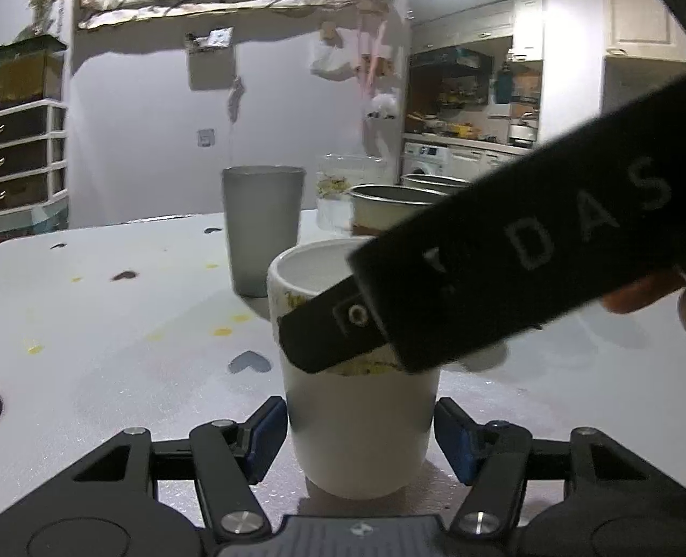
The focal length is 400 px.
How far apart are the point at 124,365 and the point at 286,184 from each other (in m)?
0.19

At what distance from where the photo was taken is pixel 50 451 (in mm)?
160

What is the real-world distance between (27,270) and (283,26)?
108.6 cm

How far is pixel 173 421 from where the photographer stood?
201mm

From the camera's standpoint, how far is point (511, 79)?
8.463 feet

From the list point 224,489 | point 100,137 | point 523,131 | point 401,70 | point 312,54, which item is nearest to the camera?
point 224,489

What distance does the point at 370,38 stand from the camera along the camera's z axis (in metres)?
1.20

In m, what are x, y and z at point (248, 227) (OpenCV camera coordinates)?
(-0.080, -0.044, 0.337)

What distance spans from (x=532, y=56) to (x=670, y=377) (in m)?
2.33

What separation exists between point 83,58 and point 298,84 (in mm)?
722

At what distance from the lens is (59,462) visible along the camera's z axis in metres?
0.16

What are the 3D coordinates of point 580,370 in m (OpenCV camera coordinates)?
(0.183, 0.068, 0.266)

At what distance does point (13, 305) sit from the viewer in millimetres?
317

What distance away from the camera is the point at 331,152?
1330 mm

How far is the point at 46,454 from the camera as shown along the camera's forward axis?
158 millimetres

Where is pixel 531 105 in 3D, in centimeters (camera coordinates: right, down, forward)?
(119.1, -114.6, 222.2)

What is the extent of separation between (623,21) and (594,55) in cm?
27.3

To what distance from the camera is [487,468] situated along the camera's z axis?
7.6 centimetres

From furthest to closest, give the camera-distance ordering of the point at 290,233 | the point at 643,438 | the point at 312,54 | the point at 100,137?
the point at 312,54, the point at 100,137, the point at 290,233, the point at 643,438

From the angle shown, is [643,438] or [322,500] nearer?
[322,500]

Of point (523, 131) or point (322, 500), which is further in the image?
point (523, 131)

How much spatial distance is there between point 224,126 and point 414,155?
2.36 meters
